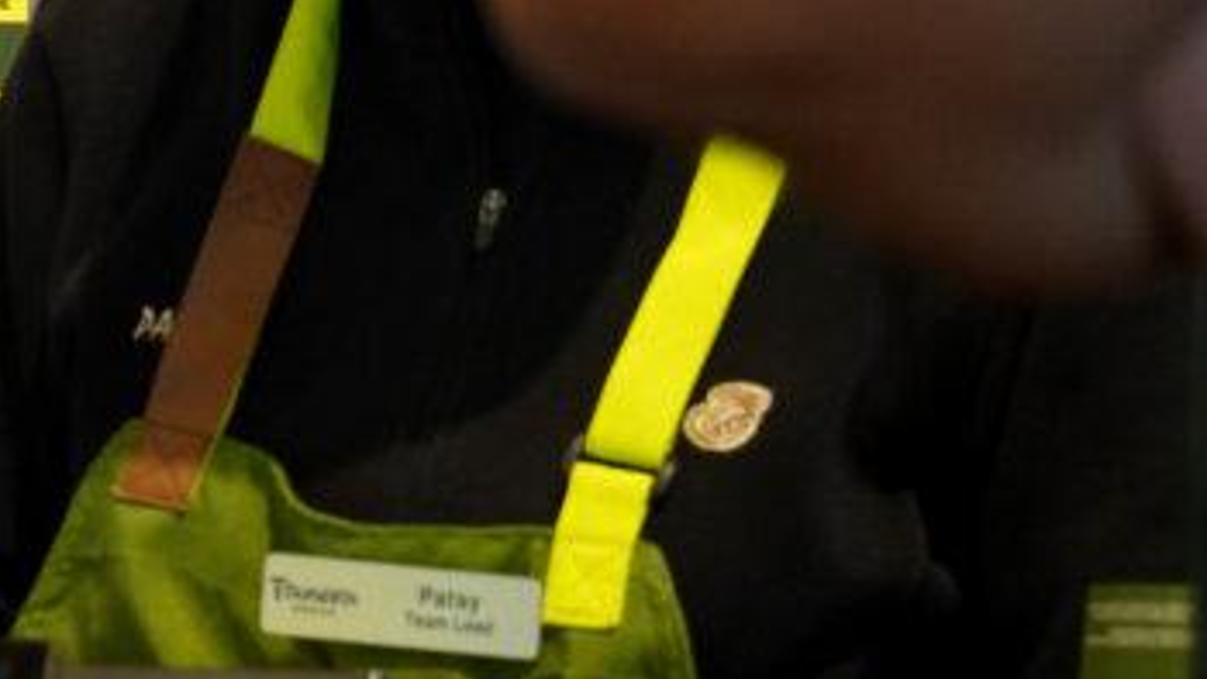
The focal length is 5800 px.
[request] How far is pixel (922, 563) from me, looking through this camera, in metres? A rough figure will do.
[reply] around 2.4 m
[request] How far is the green apron near (243, 511) from me, looking through this camera, in metres? A rough figure will do.
[reply] around 2.5 m
[request] How far is pixel (260, 494) from me, looking through this camera, in metres? A rough figure will do.
[reply] around 2.5 m
[request] How far is pixel (8, 584) from me, looking through this camera, in metres? A rough figure will do.
[reply] around 2.6 m
[request] How far is pixel (853, 53) from me, looking through this camera, in metres? A rough figure will do.
[reply] around 1.5 m
